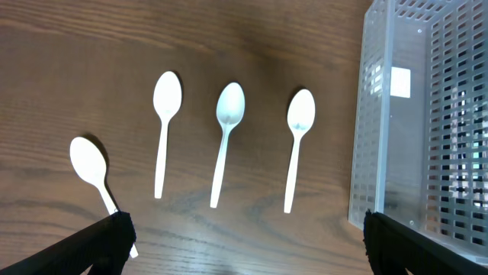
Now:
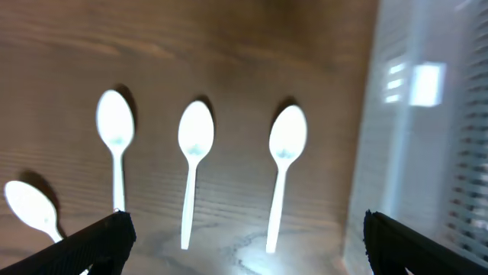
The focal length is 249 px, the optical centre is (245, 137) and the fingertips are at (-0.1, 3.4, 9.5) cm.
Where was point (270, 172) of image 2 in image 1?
[288, 142]
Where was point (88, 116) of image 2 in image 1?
[145, 93]
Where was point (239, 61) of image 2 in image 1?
[265, 59]
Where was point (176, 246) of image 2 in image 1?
[206, 204]
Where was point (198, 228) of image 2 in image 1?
[226, 189]
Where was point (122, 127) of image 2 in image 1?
[171, 101]
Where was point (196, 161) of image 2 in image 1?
[228, 130]
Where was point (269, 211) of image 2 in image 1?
[286, 176]
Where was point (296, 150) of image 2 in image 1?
[307, 124]
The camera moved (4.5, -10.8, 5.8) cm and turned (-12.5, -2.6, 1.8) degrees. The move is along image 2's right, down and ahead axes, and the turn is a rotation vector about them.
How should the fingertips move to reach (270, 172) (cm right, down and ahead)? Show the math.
Match in image 1: (288, 142)
Lens distortion: small
Corrected for the turn = (288, 142) rotated by (12.5, 2.6, -1.8) degrees = (300, 85)
Parallax in y = 85 - 172 = -87 px
Pixels from centre = 85 - 137 = -52 px
Depth = (focal length · move down - pixels from centre · move ahead) / parallax = (249 · (-10.8) - (-52) · 5.8) / (-87) = (-2689.2 - (-301.6)) / (-87) = -2387.6 / (-87) = 27.4 cm
Right of the camera = (x - centre x) · depth / focal length = (270 - 245) · 27.4 / 249 = 2.8 cm
Down from the camera = (y - centre y) · depth / focal length = (172 - 137) · 27.4 / 249 = 3.9 cm
From the fingertips = (right, down, depth) - fingertips = (2.8, 3.9, 27.4) - (-0.1, 3.4, 9.5) = (2.9, 0.5, 17.9) cm
Would the fingertips close on that exact spot? no
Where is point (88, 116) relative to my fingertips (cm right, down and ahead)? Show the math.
Match in image 1: (145, 93)
Lens distortion: small
Corrected for the turn = (145, 93) rotated by (12.5, 2.6, -1.8) degrees = (150, 38)
Parallax in y = 38 - 116 = -78 px
Pixels from centre = 38 - 137 = -99 px
Depth = (focal length · move down - pixels from centre · move ahead) / parallax = (249 · (-10.8) - (-99) · 5.8) / (-78) = (-2689.2 - (-574.2)) / (-78) = -2115 / (-78) = 27.1 cm
Right of the camera ≈ -17.4 cm
Down from the camera ≈ -2.4 cm
From the fingertips = (right, down, depth) - fingertips = (-17.4, -2.4, 27.1) - (-0.1, 3.4, 9.5) = (-17.3, -5.8, 17.6) cm
Would the fingertips close on that exact spot? no
